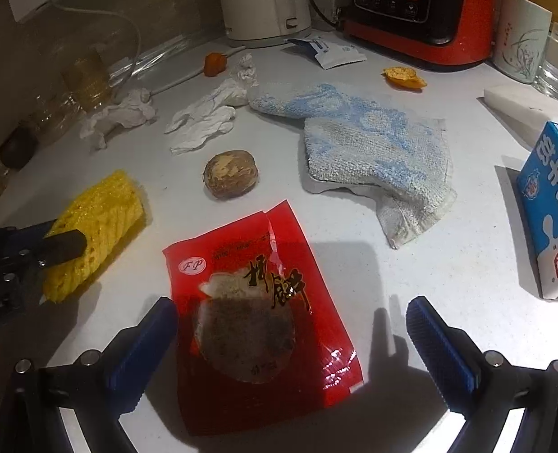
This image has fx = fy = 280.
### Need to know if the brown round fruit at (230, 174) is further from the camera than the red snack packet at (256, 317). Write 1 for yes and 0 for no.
1

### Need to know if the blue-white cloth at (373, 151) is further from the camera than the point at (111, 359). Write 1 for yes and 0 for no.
1

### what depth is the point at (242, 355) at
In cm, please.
Estimated at 12.2 cm.

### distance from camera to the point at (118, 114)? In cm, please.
It's 25.2 cm away.

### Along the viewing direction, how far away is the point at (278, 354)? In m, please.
0.120 m from the camera.

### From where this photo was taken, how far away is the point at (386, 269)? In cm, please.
The camera is 14.3 cm from the point at (386, 269).

